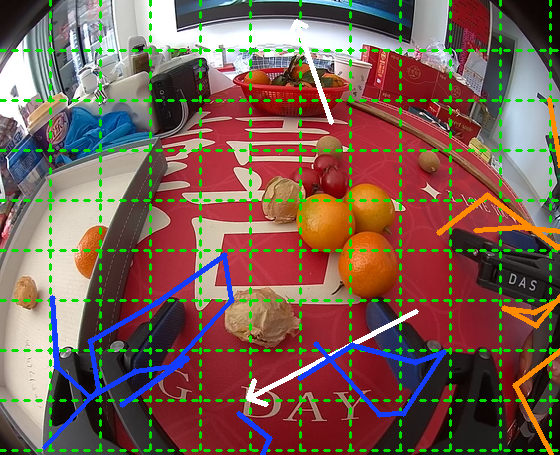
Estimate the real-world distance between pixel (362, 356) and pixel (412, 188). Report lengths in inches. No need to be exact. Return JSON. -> {"value_in": 6}
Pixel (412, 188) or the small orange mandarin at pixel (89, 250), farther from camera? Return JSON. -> {"value": "pixel (412, 188)"}
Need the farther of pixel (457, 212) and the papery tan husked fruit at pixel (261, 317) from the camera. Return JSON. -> {"value": "pixel (457, 212)"}
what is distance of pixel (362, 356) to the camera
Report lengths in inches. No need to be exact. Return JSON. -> {"value_in": 4}
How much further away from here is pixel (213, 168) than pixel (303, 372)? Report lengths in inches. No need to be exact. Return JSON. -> {"value_in": 4}
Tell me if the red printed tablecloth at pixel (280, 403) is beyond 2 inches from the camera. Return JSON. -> {"value": true}
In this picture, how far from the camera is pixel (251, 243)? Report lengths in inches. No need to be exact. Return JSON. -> {"value_in": 5}
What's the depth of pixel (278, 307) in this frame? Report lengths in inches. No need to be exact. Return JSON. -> {"value_in": 4}
